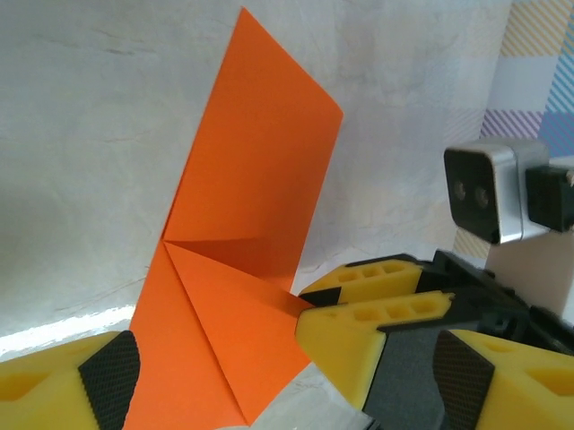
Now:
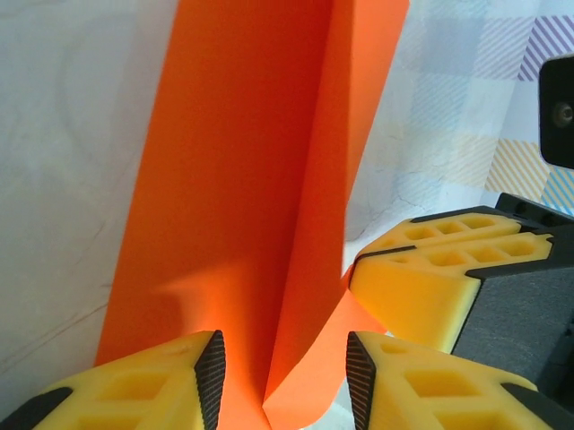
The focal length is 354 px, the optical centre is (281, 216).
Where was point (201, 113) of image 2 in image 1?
[203, 182]
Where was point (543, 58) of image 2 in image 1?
[496, 140]
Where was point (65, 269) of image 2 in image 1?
[128, 258]
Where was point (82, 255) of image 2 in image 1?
[137, 252]
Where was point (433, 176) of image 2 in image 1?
[387, 232]
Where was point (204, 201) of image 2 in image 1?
[202, 231]
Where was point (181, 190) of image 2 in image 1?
[189, 223]
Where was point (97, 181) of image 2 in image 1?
[149, 215]
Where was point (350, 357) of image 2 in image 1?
on the gripper
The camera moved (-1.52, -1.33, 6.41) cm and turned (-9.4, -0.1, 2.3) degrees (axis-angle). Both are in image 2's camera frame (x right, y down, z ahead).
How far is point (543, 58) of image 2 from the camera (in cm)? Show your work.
Same point in image 1: (496, 140)
Lens distortion: small
With the camera's turn undone = (496, 140) rotated by (9.4, 0.1, -2.3) degrees = (504, 67)
Parallax in x = 504 − 543 = -39 px
Pixels from centre = 504 − 281 = 223 px
Depth = (focal length × move right − pixels from centre × move ahead) / parallax = (354 × (-1.52) − 223 × 6.41) / (-39) = (-538.08 − 1429.43) / (-39) = -1967.51 / (-39) = 50.4 cm
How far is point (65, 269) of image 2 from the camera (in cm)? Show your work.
Same point in image 1: (128, 258)
Lens distortion: small
With the camera's turn undone = (128, 258) rotated by (9.4, 0.1, -2.3) degrees = (130, 206)
Parallax in x = 130 − 65 = 65 px
Pixels from centre = 130 − 281 = -151 px
Depth = (focal length × move right − pixels from centre × move ahead) / parallax = (354 × (-1.52) − (-151) × 6.41) / 65 = (-538.08 − (-967.91)) / 65 = 429.83 / 65 = 6.6 cm
